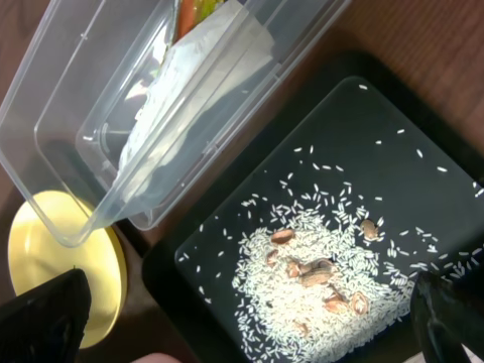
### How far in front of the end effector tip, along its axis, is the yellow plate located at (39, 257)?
Around 25.9 centimetres to go.

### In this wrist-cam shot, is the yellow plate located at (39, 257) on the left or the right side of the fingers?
I'd say left.

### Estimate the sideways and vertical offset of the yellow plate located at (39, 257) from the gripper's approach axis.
Move 26.3 centimetres left and 18.9 centimetres down.

